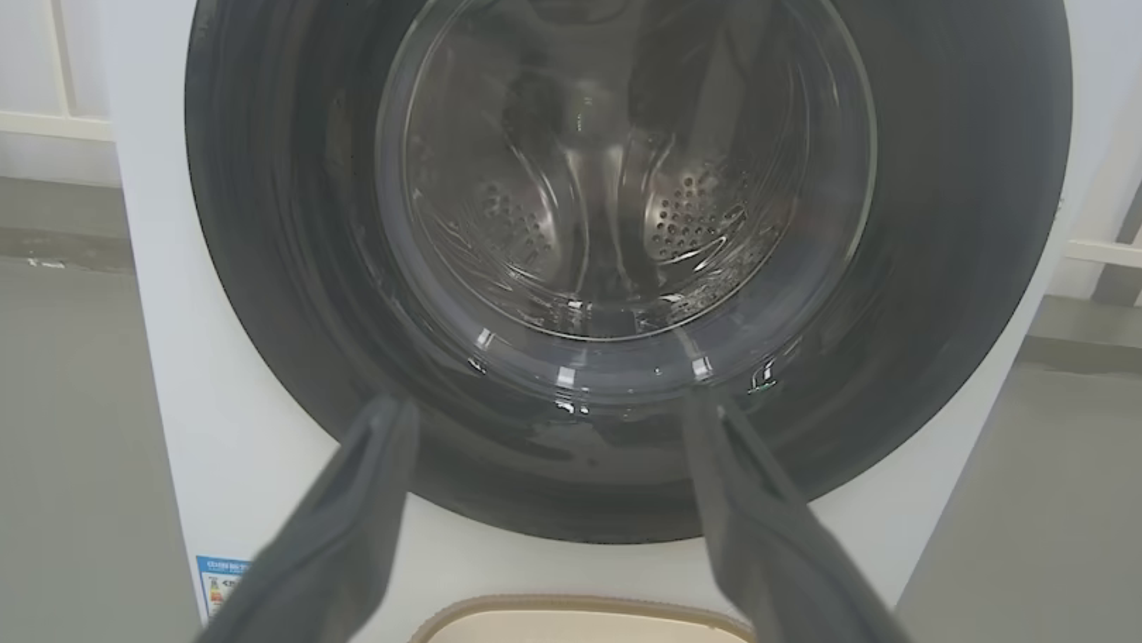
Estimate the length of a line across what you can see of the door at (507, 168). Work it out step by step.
Physical span ≈ 47.8 cm
Edges: (189, 168), (1063, 168)
Span in the image = 1063 - 189 = 874 px
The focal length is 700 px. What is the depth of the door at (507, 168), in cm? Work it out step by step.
Distance = focal length * physical span / span in the image = 700 * 47.8 / 874 = 38.3 cm
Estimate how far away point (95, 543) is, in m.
0.708
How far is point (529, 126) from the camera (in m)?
0.440
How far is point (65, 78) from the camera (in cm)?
118.4
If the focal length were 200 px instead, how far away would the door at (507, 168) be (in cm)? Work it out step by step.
Distance = focal length * physical span / span in the image = 200 * 47.8 / 874 = 10.9 cm
